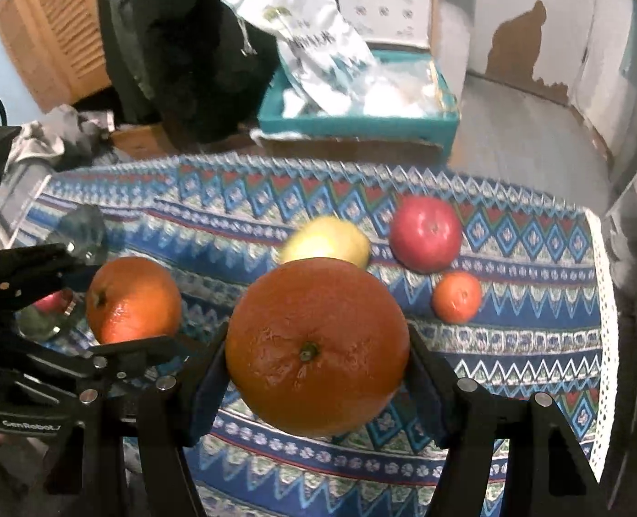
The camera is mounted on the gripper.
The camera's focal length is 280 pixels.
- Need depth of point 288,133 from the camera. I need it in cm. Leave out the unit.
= 45.8
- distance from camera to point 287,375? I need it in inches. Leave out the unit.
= 2.9
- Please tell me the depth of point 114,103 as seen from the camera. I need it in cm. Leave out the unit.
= 79.5
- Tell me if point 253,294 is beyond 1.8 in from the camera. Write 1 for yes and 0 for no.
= 1
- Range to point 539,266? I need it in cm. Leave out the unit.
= 24.6
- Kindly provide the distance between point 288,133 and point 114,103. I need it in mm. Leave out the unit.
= 942
